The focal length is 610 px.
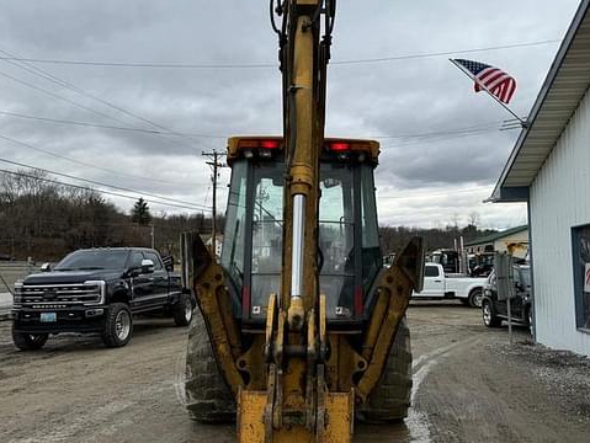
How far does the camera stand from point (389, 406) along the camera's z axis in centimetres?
608

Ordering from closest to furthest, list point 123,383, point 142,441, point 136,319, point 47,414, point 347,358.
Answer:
1. point 347,358
2. point 142,441
3. point 47,414
4. point 123,383
5. point 136,319

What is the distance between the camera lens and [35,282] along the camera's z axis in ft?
40.1

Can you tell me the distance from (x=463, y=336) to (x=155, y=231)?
6923cm

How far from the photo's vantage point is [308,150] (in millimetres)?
4108

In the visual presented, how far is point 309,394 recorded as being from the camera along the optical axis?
3544 mm

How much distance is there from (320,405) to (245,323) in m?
1.86

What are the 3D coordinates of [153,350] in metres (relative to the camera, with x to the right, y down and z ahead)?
(-2.80, 2.55, 12.18)

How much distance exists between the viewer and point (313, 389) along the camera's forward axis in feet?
11.7

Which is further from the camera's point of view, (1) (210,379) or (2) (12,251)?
(2) (12,251)

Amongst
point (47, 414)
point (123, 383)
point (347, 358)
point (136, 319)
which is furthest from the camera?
point (136, 319)

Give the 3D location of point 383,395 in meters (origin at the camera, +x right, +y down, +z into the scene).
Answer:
(0.88, 1.73, 6.05)

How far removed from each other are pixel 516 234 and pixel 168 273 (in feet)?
93.1

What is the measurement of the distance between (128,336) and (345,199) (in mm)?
8713

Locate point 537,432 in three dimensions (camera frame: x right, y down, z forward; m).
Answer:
(2.48, 2.16, 6.18)

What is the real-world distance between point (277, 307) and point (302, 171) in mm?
904

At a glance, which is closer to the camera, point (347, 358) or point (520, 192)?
point (347, 358)

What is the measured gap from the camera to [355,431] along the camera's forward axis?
609cm

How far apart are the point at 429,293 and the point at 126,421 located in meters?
18.7

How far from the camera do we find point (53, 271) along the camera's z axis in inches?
524

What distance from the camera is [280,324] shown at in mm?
3657

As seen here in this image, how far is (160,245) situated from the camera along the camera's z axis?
251ft
